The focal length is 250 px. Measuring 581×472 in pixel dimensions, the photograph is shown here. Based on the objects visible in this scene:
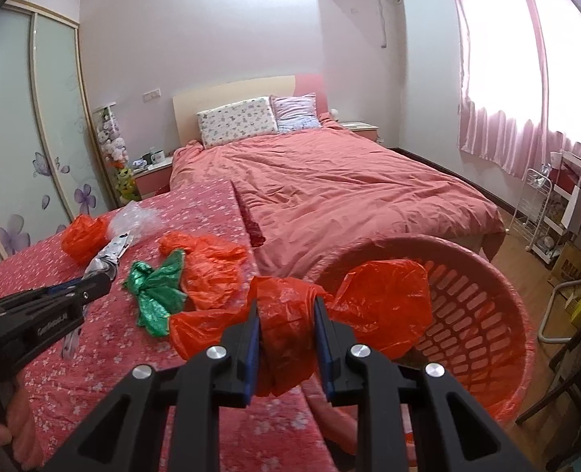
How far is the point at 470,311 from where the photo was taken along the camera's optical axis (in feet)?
0.892

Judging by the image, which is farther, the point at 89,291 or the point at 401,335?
the point at 89,291

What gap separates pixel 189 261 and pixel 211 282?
0.120ft

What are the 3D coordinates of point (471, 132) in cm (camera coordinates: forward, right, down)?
(178.0, 174.4, -101.8)

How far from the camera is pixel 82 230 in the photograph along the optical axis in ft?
0.991

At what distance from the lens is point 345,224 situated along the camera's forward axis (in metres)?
0.757

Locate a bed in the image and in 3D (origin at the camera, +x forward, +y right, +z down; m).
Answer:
(350, 191), at (1.000, 0.250, -0.184)

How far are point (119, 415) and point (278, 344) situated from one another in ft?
0.231

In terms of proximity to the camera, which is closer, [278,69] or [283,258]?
[283,258]

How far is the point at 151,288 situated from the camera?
0.751ft

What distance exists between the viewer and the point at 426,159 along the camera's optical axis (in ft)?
8.361

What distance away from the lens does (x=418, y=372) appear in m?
0.065

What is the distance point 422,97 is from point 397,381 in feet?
10.266

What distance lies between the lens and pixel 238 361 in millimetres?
70

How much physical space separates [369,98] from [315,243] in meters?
2.583

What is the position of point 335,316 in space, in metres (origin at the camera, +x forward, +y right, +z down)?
(0.117, 0.022, 0.040)

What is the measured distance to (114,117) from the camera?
171.4 centimetres

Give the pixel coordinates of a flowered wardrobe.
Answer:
(47, 151)

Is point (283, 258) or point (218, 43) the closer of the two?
point (283, 258)
